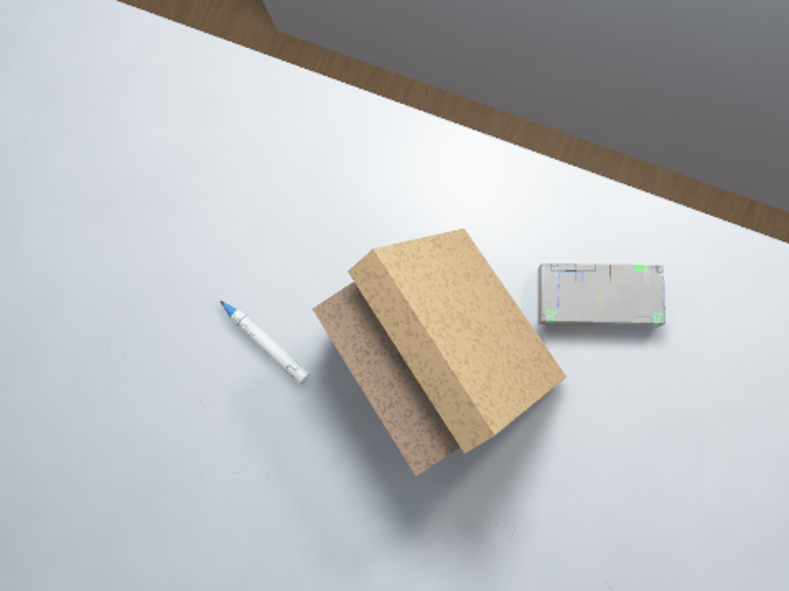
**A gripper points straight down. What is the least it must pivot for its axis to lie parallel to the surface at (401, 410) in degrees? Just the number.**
90

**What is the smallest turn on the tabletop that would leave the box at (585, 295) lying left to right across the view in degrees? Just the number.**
2

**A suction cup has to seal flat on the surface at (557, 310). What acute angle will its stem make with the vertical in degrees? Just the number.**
0

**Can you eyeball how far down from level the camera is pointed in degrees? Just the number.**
81

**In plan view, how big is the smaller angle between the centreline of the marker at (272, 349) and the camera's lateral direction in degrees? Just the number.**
42

